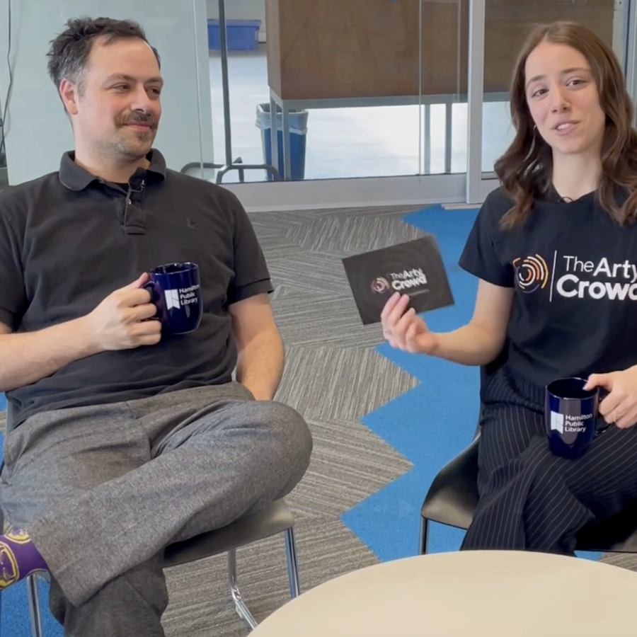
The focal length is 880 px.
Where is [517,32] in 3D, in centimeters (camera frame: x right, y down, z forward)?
(118, -169, 522)

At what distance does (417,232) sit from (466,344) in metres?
3.15

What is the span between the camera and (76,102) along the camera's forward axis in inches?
75.8

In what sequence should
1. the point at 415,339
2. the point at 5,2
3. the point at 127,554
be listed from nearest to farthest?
the point at 127,554 → the point at 415,339 → the point at 5,2

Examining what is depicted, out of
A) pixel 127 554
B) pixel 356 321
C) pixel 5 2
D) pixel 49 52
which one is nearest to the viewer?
pixel 127 554

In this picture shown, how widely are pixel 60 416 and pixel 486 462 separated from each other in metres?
0.81

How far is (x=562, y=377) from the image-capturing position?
1702 mm

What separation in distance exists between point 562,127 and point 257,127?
3855 mm

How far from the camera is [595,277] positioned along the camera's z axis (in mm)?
1692

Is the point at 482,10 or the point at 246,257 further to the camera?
the point at 482,10

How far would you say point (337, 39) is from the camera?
5.16 meters

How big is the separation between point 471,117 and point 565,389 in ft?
13.3

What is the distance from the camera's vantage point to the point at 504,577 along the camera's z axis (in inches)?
47.7

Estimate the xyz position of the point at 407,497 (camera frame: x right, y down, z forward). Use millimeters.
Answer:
(251, 507, 2486)

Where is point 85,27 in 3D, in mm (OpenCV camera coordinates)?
(-508, -635, 1916)

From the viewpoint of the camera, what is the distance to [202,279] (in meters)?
1.85

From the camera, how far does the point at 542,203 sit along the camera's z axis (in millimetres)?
1763

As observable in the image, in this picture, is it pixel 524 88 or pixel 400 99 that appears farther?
pixel 400 99

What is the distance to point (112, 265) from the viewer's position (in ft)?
5.84

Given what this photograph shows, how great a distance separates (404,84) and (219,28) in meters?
1.14

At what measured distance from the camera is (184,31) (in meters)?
5.10

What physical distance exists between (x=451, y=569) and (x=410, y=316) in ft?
1.67

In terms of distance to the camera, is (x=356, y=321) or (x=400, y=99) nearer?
(x=356, y=321)
